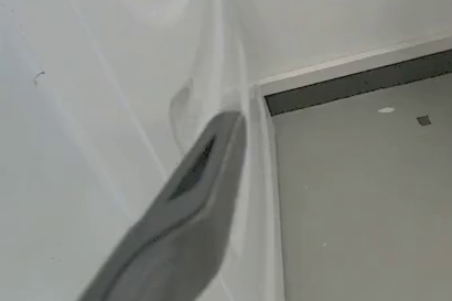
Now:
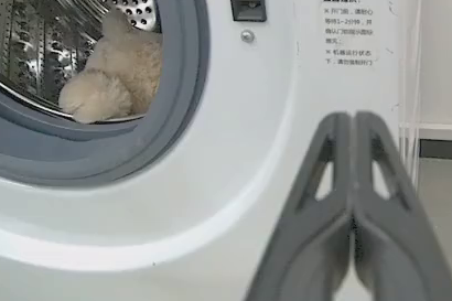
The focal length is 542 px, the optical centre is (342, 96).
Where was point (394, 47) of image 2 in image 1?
out of view
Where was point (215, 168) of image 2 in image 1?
out of view
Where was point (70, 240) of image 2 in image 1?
out of view
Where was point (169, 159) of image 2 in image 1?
out of view
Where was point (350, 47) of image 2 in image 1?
out of view
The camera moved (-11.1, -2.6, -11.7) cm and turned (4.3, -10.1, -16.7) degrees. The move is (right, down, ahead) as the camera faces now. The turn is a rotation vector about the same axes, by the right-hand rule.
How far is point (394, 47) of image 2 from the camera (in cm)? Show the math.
Same point in image 1: out of view, so can't triangulate
Depth by eye: about 32.9 cm
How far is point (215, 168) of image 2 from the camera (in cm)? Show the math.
Same point in image 1: out of view, so can't triangulate
Depth by eye: about 42.7 cm
